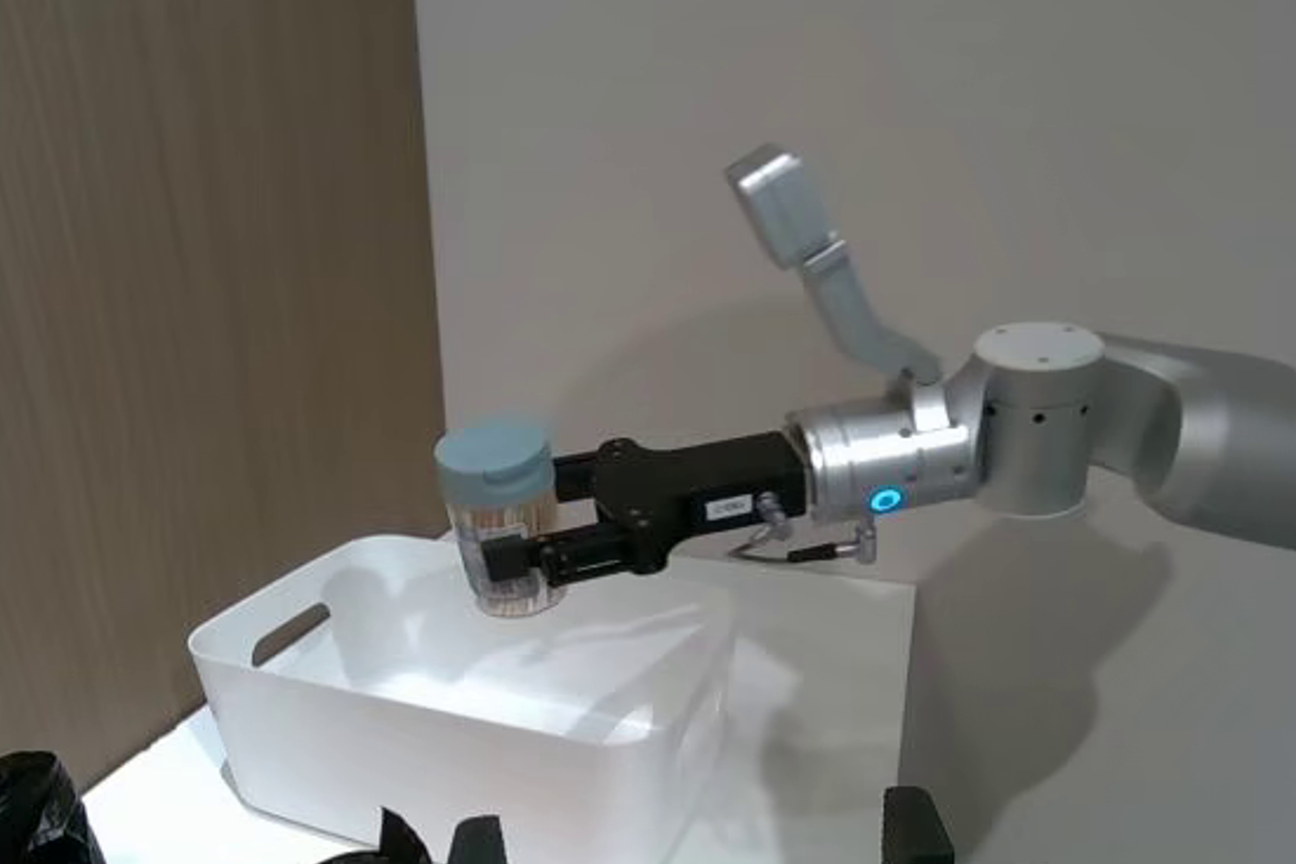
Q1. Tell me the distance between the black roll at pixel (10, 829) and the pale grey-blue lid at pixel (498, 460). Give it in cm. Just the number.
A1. 22.1

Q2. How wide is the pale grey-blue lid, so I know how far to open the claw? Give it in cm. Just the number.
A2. 5.0

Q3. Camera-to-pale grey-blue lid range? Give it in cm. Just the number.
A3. 40.0

